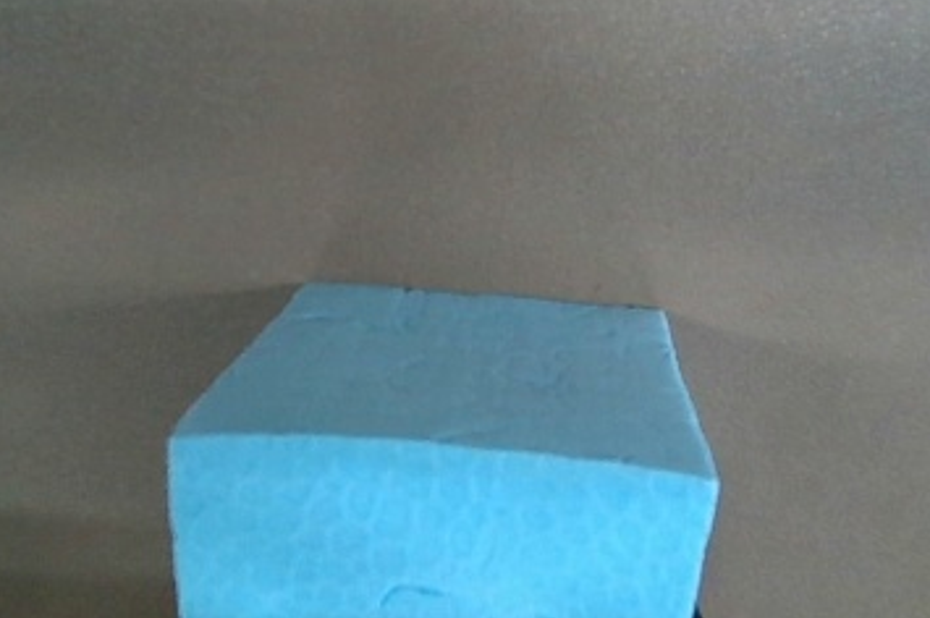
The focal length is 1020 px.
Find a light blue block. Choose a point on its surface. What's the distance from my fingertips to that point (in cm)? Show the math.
Where the fingertips would meet: at (453, 572), depth ≈ 16.4 cm
Light blue block: at (446, 498), depth ≈ 10.7 cm
Forward = object depth − fingertip depth = 10.7 − 16.4 = -5.7 cm
Right of the fingertips ≈ 0.3 cm
Down from the fingertips ≈ -2.8 cm
Total distance = √(forward² + right² + down²) = √((-5.7)² + 0.3² + (-2.8)²) = 6.4 cm
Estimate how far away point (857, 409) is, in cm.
17.0
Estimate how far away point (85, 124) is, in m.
0.162
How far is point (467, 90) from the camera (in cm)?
16.0
